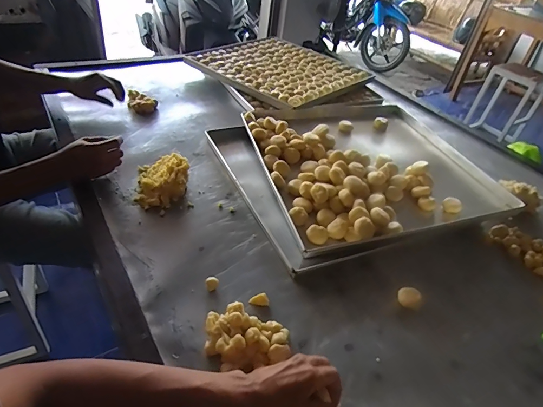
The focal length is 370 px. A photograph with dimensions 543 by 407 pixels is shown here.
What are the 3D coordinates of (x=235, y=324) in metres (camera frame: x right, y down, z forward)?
(-0.052, 0.175, 0.532)

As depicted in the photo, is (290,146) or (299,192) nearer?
(299,192)

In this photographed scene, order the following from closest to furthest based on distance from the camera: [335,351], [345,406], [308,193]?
[345,406] → [335,351] → [308,193]

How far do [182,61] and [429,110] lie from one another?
0.879 metres

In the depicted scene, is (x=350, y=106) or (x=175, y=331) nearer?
(x=175, y=331)

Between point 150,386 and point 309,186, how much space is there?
1.657 feet

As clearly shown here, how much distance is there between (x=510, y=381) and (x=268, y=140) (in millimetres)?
654

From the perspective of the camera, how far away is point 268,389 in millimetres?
442

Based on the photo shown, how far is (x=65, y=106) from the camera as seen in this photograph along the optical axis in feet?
3.213

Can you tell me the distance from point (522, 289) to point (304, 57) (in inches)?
40.88

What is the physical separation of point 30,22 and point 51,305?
60.53 inches

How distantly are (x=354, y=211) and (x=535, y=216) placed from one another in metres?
0.487

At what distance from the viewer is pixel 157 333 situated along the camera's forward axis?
548 mm

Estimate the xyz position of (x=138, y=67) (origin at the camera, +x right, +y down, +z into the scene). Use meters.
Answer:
(-0.461, -0.473, 1.258)

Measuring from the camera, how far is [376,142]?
3.379ft

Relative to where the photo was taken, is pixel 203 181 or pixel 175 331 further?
pixel 203 181

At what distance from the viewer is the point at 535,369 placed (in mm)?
588

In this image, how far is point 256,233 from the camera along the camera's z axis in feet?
2.423

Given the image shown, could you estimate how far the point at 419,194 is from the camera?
2.706 feet

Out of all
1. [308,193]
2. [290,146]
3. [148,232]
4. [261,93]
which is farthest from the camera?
[261,93]

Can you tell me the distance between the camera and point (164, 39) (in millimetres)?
2517

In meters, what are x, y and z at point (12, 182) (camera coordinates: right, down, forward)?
(-0.519, -0.042, 0.715)

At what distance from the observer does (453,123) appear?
125.7cm
